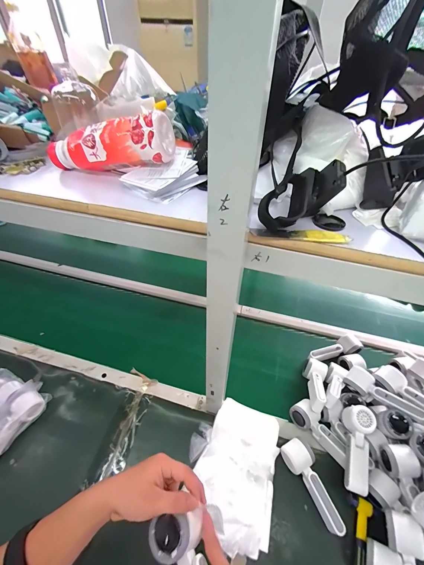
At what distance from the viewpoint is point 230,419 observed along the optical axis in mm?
587

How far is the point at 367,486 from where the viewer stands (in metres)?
0.518

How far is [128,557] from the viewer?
1.562ft

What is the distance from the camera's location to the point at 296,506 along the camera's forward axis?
0.537m

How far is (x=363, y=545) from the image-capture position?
483mm

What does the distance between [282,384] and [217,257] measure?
22.46 inches

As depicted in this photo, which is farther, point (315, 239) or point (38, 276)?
point (38, 276)

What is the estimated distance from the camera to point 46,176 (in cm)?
40.9

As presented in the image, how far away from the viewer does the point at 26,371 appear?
723mm

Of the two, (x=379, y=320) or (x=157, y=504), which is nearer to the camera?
(x=157, y=504)

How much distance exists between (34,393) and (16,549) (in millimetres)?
400

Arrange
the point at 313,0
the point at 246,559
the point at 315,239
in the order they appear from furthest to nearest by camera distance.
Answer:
1. the point at 313,0
2. the point at 246,559
3. the point at 315,239

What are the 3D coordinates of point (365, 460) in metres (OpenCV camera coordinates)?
(0.335, 0.389, 0.545)

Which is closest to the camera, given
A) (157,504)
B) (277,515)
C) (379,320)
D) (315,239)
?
(315,239)

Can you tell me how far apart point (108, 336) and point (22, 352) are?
0.249m

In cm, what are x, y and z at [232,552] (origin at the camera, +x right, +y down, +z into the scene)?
(3.7, 48.7, 45.1)

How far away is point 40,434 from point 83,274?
571 mm

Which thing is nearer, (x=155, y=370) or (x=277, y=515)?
(x=277, y=515)

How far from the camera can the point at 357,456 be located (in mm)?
547

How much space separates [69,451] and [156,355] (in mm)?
317

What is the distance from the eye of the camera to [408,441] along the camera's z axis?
539mm

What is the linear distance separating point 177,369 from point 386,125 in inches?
28.78

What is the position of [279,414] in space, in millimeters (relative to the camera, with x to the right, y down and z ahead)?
(181, 355, 671)
